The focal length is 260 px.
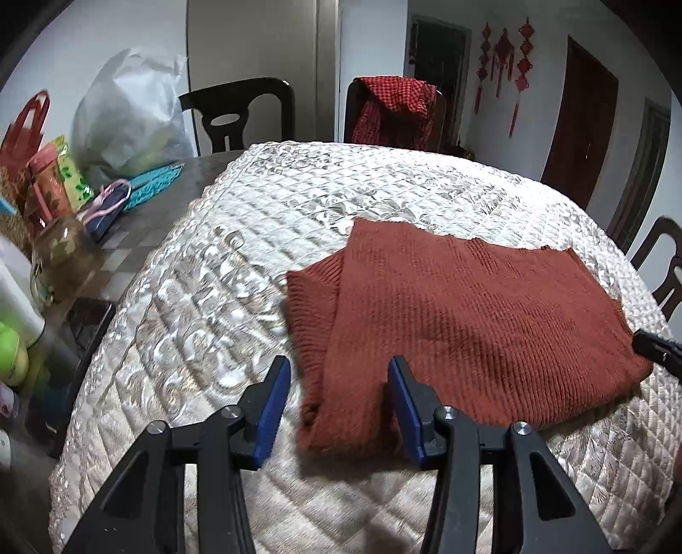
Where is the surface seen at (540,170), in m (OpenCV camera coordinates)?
(1.820, -1.088, 1.627)

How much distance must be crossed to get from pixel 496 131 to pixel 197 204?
10.088 feet

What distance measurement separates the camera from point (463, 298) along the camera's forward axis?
170 millimetres

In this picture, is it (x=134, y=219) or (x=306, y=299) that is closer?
(x=306, y=299)

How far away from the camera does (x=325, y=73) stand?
0.731 metres

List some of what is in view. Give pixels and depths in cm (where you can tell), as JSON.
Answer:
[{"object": "cream quilted table cover", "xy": [205, 307], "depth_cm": 18.7}, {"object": "white plastic bag", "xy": [128, 128]}, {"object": "rust-red knitted garment", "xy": [460, 320], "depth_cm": 15.2}, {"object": "red checked cloth", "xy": [397, 107], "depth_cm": 76.1}]

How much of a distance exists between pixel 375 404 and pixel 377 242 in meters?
0.140

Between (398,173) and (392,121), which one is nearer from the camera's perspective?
(398,173)

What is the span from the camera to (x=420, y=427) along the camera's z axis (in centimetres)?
7.0

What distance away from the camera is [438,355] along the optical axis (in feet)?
0.460

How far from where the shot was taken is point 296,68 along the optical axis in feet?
2.340

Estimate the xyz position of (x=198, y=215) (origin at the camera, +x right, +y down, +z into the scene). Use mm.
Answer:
(-173, -96, 286)

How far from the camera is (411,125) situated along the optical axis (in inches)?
32.23

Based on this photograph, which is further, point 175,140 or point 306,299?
point 175,140

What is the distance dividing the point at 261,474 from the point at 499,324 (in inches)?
6.74

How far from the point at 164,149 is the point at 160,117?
0.085m

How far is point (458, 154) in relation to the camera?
9.032ft

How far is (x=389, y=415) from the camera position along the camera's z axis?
0.109 meters
